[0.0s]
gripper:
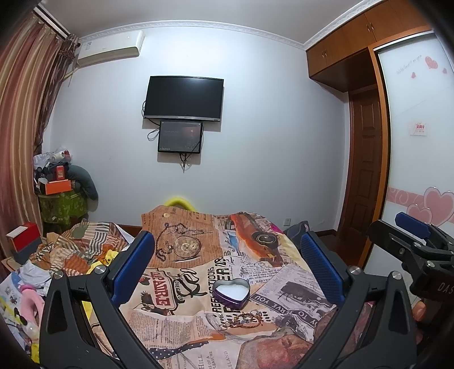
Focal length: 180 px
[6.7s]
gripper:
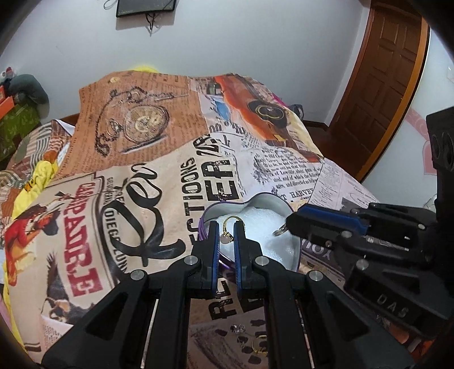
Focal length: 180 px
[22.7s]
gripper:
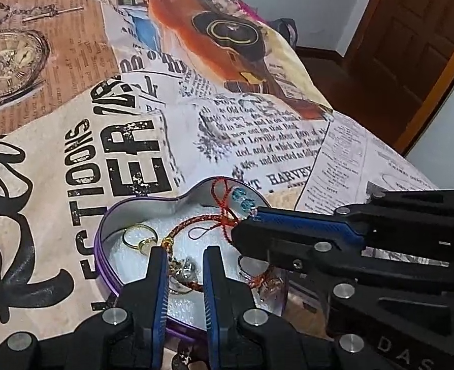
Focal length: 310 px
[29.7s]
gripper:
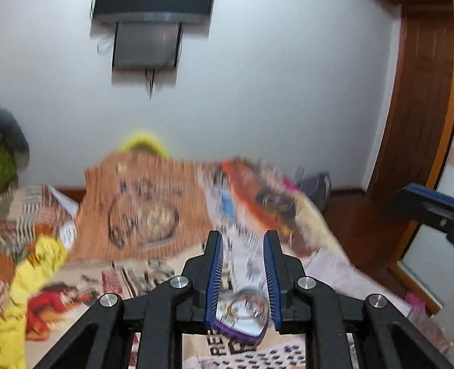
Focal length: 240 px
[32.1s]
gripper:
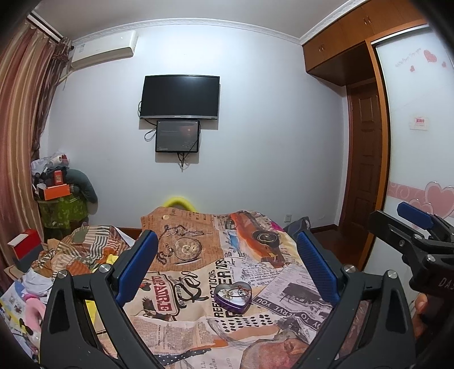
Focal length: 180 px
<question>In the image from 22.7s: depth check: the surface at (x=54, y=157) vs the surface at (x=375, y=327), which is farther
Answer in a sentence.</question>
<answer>Comparing how far the surface at (x=54, y=157) and the surface at (x=375, y=327) are from the camera, the farther is the surface at (x=54, y=157).</answer>
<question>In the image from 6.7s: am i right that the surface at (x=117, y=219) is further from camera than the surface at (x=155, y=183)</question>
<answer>No</answer>
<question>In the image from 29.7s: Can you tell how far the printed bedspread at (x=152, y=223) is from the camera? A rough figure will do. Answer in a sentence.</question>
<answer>In camera coordinates, the printed bedspread at (x=152, y=223) has a depth of 64 centimetres.</answer>
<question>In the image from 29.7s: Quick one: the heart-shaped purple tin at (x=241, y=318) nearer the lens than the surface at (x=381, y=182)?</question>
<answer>Yes</answer>
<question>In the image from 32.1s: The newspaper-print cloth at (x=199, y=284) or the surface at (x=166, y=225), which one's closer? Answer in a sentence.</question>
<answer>Looking at the surface at (x=166, y=225) and the newspaper-print cloth at (x=199, y=284), what sits nearer the lens is the newspaper-print cloth at (x=199, y=284).</answer>
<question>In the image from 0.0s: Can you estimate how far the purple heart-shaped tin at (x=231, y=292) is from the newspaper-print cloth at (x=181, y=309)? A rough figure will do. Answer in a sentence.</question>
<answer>Taking depth into account, the newspaper-print cloth at (x=181, y=309) and the purple heart-shaped tin at (x=231, y=292) are 14 centimetres apart.</answer>
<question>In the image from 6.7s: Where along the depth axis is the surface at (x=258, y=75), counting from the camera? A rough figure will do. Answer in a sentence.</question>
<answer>The depth at the surface at (x=258, y=75) is 129 centimetres.</answer>
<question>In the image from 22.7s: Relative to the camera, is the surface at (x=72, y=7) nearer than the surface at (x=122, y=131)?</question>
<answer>No</answer>
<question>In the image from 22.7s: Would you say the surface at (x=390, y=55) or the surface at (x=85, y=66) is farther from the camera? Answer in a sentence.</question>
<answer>Of the surface at (x=390, y=55) and the surface at (x=85, y=66), the one with the larger depth is the surface at (x=390, y=55).</answer>
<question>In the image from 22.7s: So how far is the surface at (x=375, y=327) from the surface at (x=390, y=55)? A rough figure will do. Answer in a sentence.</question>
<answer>As the crow flies, the surface at (x=375, y=327) to the surface at (x=390, y=55) is 209 centimetres.</answer>
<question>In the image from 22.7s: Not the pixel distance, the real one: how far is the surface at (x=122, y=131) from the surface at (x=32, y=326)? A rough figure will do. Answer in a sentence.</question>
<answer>Measured in 3D, the distance from the surface at (x=122, y=131) to the surface at (x=32, y=326) is 14 centimetres.</answer>
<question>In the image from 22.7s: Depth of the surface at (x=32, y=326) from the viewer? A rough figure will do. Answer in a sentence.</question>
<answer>The picture puts the surface at (x=32, y=326) at a depth of 12 centimetres.</answer>
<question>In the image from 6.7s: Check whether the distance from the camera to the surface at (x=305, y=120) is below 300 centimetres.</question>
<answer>Yes</answer>
